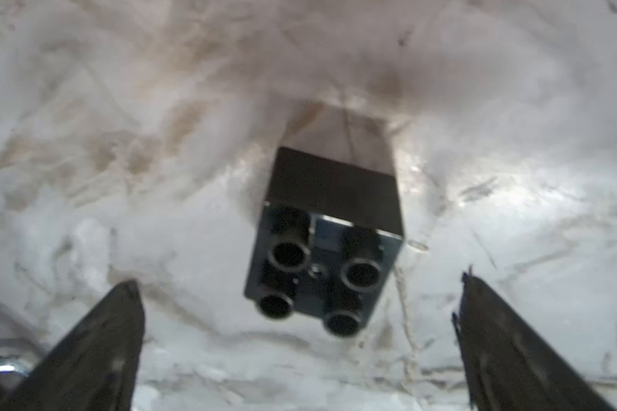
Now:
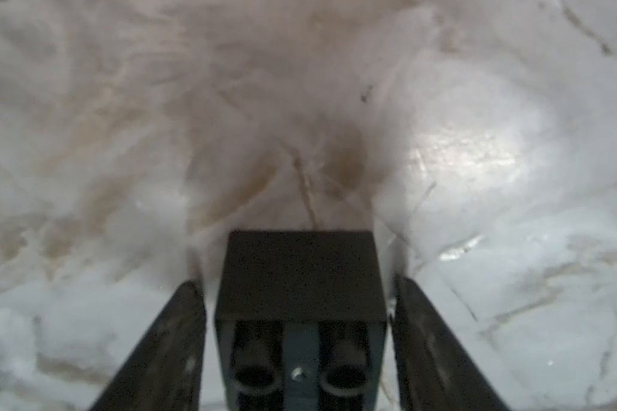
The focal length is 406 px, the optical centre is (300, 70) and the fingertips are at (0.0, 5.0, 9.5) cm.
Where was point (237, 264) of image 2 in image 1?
[282, 167]
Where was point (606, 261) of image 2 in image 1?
out of view
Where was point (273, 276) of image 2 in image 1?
[311, 181]
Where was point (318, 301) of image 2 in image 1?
[346, 206]
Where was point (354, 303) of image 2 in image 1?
[376, 217]
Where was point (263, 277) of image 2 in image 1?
[302, 180]
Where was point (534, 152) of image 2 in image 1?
[550, 101]
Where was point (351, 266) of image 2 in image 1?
[378, 189]
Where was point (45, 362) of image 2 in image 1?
[114, 274]
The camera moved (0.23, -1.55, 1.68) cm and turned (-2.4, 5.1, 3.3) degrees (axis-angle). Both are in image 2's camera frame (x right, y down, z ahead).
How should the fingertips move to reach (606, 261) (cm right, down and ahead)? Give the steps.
In image 1: out of view, so can't triangulate
Estimated depth ≈ 9.2 cm
Right of the camera ≈ 7.0 cm
Down from the camera ≈ 4.1 cm
From the fingertips = (right, down, depth) - fingertips = (7.0, 4.1, 9.2) - (0.0, 5.0, 9.5) = (7.0, -0.9, -0.3) cm
Between the fingers? no
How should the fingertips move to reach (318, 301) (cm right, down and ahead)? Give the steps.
In image 1: (346, 206)
Lens distortion: small
Corrected for the turn = (346, 206) rotated by (2.4, -5.1, -3.3) degrees = (316, 185)
Shift in y = 185 - 301 = -116 px
Pixels from centre = 185 - 70 = 115 px
Depth = (focal length * move down - pixels from centre * move ahead) / shift = (406 * (-1.55) - 115 * 1.68) / (-116) = (-629.3 - 193.2) / (-116) = -822.5 / (-116) = 7.1 cm
Right of the camera ≈ 0.3 cm
Down from the camera ≈ 3.8 cm
From the fingertips = (right, down, depth) - fingertips = (0.3, 3.8, 7.1) - (0.0, 5.0, 9.5) = (0.3, -1.2, -2.4) cm
Between the fingers? no
